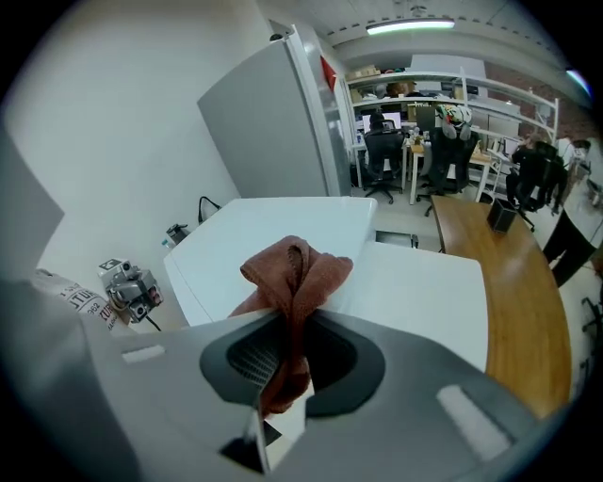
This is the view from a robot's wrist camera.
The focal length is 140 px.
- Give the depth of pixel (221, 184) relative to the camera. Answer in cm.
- Approximately 77.8 cm.
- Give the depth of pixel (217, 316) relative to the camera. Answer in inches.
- Somewhere near 5.7 in.
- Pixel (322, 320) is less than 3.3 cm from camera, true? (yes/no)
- no
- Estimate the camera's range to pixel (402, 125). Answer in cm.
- It's roughly 159.1 cm from the lens.
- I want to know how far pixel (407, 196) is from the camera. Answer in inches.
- Around 73.1 in.
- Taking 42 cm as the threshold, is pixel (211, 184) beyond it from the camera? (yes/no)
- yes
